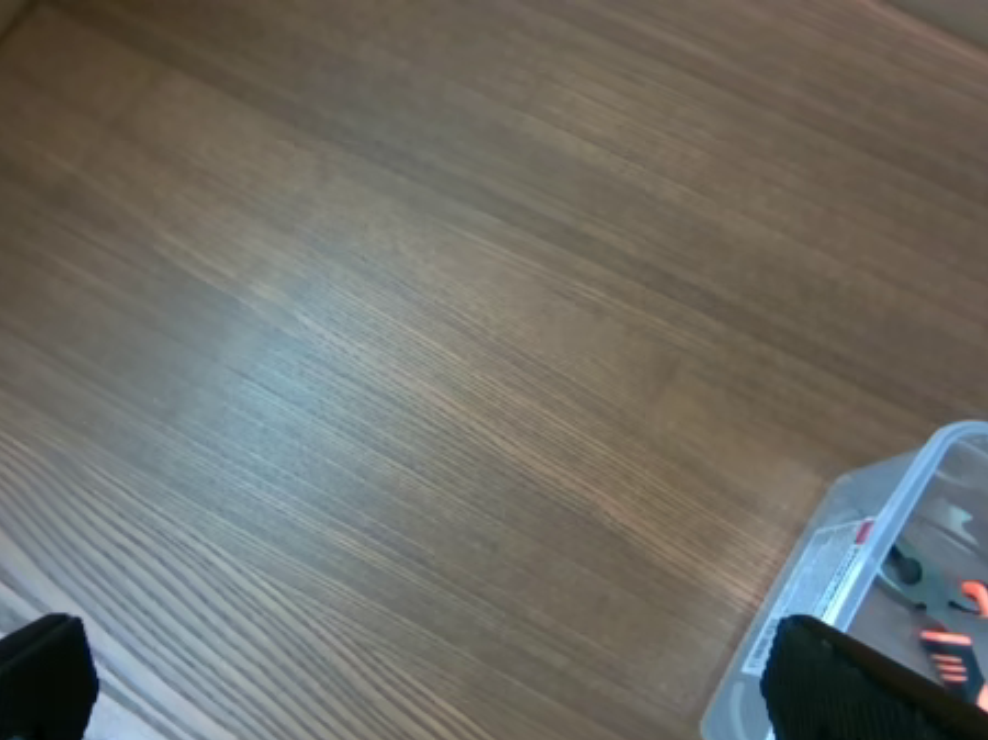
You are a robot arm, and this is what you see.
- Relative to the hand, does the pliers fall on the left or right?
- right
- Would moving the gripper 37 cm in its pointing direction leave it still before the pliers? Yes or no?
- no
